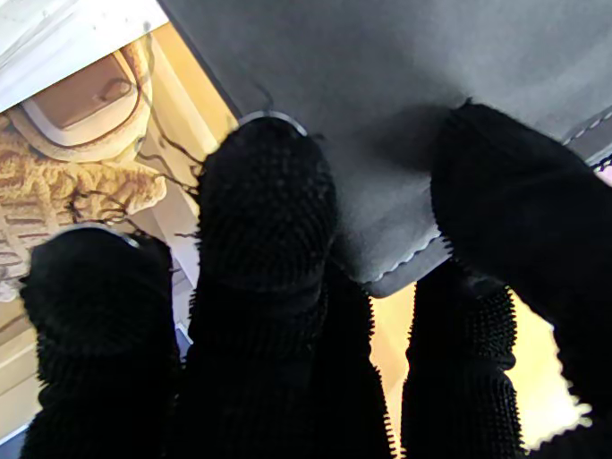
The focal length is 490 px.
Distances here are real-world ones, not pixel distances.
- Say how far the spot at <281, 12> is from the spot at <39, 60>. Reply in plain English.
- Straight-line distance, the spot at <281, 12> to the spot at <39, 60>: 37.1 cm.
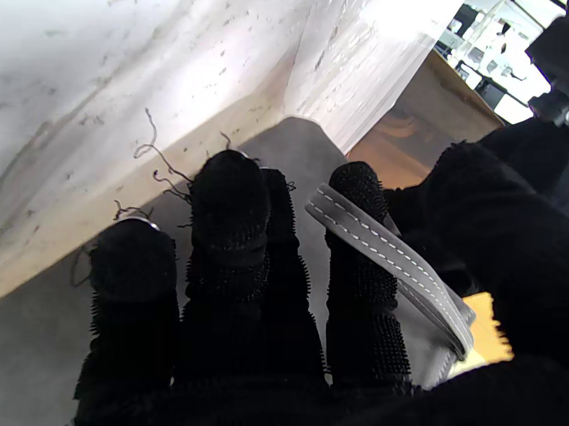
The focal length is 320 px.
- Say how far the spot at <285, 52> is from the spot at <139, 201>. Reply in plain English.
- Straight-line distance, the spot at <285, 52> to the spot at <139, 201>: 12.7 cm.
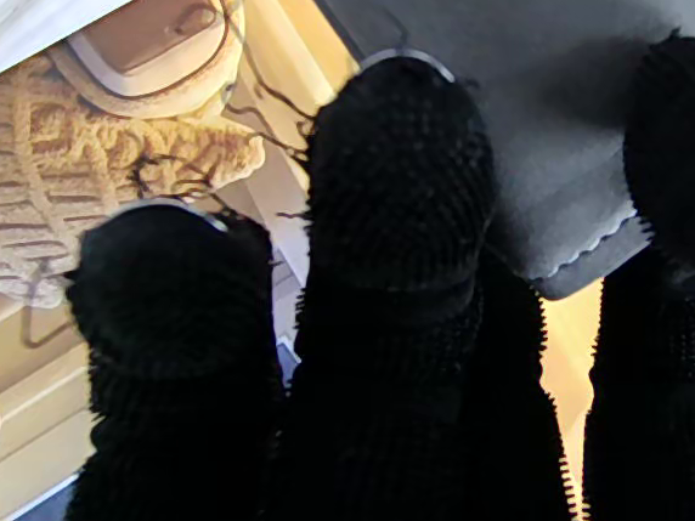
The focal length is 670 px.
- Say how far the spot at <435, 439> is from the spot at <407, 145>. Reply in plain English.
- Straight-line distance, the spot at <435, 439> to the spot at <407, 145>: 4.0 cm.
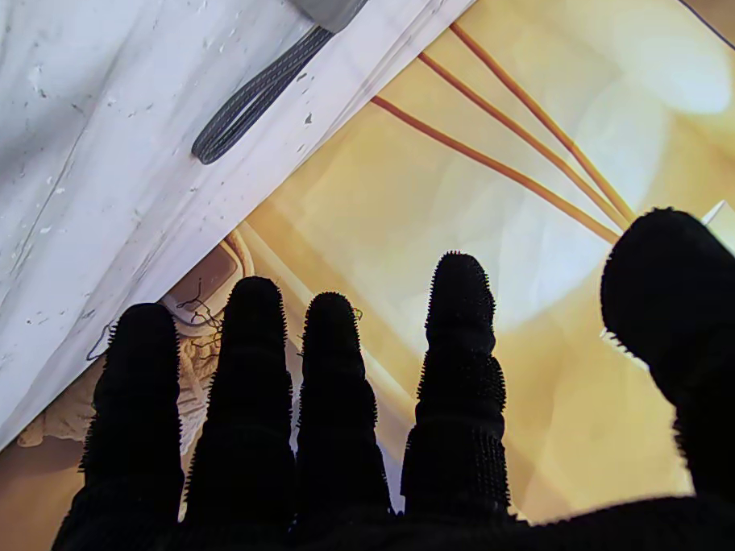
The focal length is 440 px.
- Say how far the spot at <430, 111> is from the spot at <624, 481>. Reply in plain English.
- Straight-line distance, the spot at <430, 111> to the spot at <624, 481>: 48.9 cm.
